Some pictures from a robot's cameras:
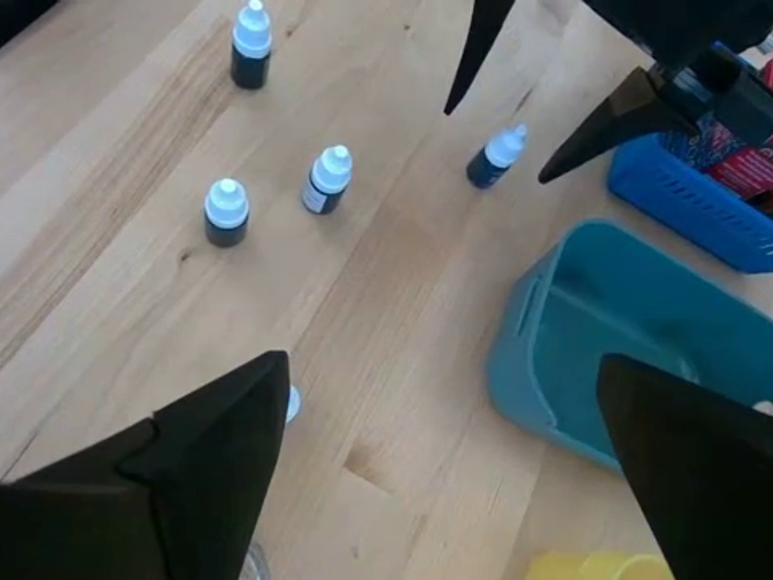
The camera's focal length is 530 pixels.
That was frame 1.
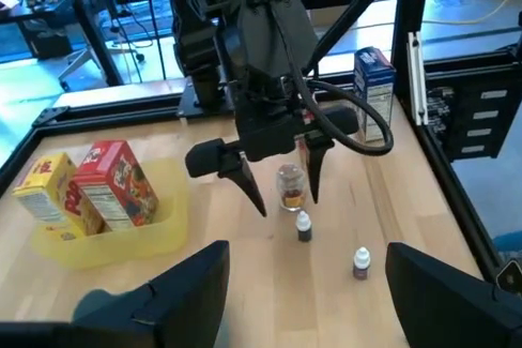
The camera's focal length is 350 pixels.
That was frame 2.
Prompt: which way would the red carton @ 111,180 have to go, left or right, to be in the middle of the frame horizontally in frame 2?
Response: right

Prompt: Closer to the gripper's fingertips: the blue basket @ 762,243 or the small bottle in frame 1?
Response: the small bottle

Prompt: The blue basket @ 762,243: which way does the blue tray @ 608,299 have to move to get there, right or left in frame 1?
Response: right

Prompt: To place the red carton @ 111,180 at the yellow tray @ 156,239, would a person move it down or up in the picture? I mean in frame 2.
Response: down

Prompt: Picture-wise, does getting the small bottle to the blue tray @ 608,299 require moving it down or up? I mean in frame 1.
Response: down

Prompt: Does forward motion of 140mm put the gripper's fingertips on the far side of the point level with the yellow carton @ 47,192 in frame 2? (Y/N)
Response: N

